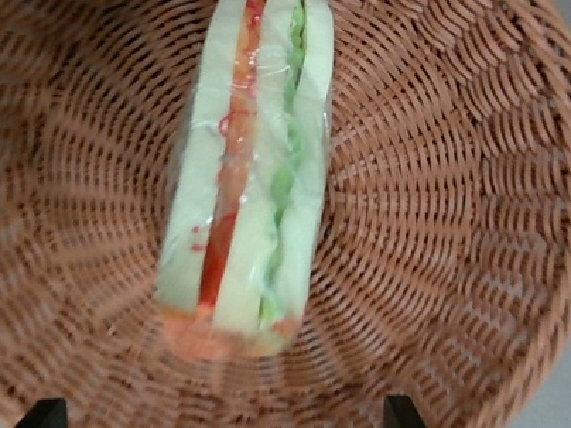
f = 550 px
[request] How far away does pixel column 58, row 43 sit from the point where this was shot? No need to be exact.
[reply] about 247 mm
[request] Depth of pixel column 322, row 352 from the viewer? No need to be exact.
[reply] about 284 mm
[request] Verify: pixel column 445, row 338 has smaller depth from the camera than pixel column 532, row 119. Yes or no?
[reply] no
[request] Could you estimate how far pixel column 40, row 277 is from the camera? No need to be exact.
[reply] about 274 mm
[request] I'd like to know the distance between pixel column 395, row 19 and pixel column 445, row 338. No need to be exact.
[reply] about 155 mm
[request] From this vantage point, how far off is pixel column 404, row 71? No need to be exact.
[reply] about 254 mm
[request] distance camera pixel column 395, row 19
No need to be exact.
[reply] about 247 mm
